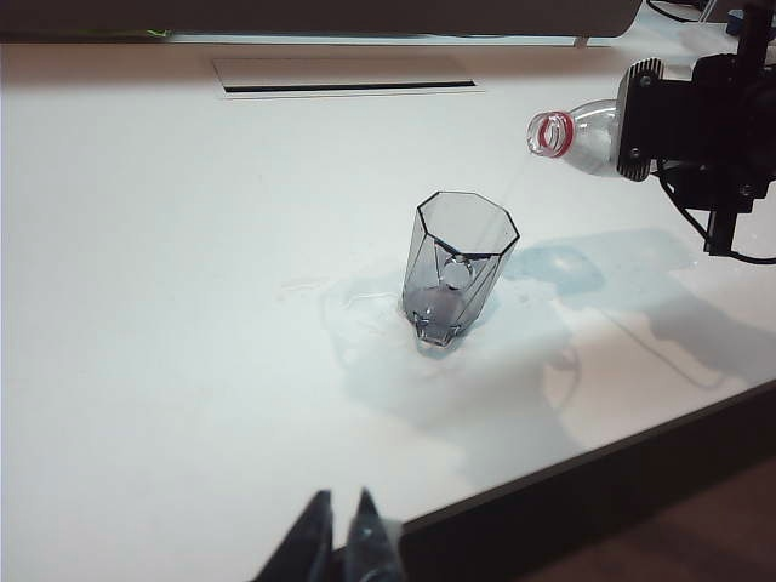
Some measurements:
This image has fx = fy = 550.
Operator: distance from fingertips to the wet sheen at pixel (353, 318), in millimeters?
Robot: 380
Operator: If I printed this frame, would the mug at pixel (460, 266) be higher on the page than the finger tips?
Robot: yes
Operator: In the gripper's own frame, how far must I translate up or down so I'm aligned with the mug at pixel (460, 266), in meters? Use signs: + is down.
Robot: +0.100
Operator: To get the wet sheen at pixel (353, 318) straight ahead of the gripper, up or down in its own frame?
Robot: down
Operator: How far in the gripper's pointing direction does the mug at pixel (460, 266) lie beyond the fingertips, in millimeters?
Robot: 299
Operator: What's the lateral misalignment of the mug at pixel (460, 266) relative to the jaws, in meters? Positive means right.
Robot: +0.052
